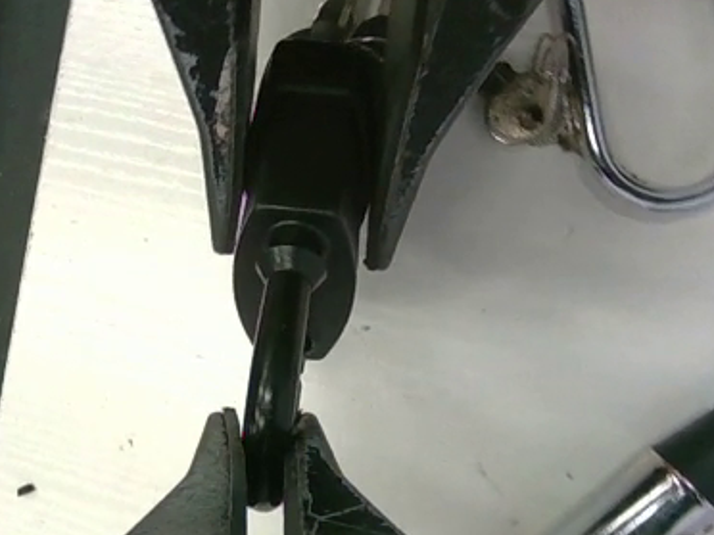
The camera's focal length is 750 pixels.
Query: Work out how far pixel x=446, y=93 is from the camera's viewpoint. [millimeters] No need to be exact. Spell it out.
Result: One hundred thirty-six millimetres.
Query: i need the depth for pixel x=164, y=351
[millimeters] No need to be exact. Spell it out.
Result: Two hundred nineteen millimetres.
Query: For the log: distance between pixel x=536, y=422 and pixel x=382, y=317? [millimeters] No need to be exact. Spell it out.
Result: Fifty-three millimetres.
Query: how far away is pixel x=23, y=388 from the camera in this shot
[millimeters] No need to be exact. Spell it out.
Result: Two hundred twenty-two millimetres.
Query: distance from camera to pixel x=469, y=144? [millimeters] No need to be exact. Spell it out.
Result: Two hundred thirteen millimetres.
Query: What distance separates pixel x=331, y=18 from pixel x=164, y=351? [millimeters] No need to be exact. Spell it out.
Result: One hundred five millimetres.
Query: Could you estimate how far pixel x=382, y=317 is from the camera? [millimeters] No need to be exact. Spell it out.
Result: Two hundred sixteen millimetres.
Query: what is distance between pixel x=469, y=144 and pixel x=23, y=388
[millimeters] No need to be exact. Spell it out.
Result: One hundred fifty-one millimetres.
